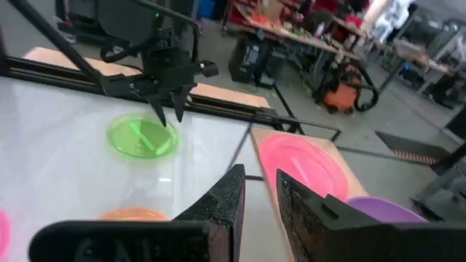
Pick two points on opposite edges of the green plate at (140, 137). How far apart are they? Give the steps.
True span ≈ 15.0 cm
Opposite edges: (107, 136), (178, 136)
Span in pixels = 178 - 107 = 71 px
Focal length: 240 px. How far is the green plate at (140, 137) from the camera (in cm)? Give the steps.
Depth = focal length * true span / span in pixels = 240 * 15.0 / 71 = 50.7 cm
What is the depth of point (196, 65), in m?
0.339
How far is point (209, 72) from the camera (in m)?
0.402
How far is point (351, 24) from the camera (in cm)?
339.7
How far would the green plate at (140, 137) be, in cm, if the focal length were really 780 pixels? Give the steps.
Depth = focal length * true span / span in pixels = 780 * 15.0 / 71 = 164.8 cm
